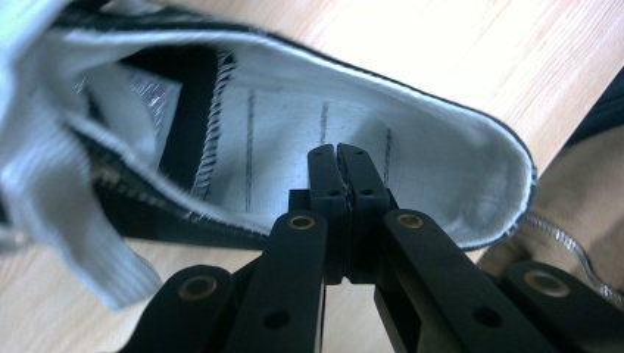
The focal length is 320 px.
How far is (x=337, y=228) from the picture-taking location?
3.30 inches

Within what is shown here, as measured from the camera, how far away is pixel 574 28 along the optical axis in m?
0.17

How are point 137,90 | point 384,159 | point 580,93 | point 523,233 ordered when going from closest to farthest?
point 137,90 < point 384,159 < point 580,93 < point 523,233

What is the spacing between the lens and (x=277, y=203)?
0.459 feet

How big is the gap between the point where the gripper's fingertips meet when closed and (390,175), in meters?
0.05

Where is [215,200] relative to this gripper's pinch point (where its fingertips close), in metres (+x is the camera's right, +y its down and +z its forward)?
(-0.049, 0.008, 0.019)

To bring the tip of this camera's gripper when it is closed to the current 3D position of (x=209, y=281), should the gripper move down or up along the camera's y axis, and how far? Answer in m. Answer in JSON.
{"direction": "down", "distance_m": 0.018}

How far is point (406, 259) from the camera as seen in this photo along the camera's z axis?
2.57 inches

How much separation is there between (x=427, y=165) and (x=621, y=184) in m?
0.17

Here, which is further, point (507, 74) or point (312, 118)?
point (507, 74)

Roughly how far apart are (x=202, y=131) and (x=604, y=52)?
8.80 inches

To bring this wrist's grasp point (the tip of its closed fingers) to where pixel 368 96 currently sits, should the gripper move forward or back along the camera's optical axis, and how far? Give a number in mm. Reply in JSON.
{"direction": "forward", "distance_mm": 24}

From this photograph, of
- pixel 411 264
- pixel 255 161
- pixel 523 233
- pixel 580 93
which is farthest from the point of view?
pixel 523 233

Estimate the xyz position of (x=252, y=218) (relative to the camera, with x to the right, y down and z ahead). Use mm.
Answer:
(-25, 18, 135)

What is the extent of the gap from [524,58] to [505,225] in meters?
0.11

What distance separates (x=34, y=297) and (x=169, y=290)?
111 millimetres

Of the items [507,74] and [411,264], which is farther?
[507,74]

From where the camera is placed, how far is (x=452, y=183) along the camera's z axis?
0.14m

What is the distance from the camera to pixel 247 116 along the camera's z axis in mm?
126

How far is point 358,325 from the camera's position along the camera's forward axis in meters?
0.16

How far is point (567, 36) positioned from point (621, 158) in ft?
0.35

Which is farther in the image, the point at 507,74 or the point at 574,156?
the point at 574,156

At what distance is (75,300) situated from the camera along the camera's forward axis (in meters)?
0.13

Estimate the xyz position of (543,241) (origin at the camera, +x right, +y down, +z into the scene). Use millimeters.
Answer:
(160, 45, 219)

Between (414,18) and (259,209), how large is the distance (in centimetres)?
11.4

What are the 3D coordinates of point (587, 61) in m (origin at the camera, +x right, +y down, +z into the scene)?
(0.156, -0.066, 0.179)

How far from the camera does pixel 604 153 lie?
0.23 m
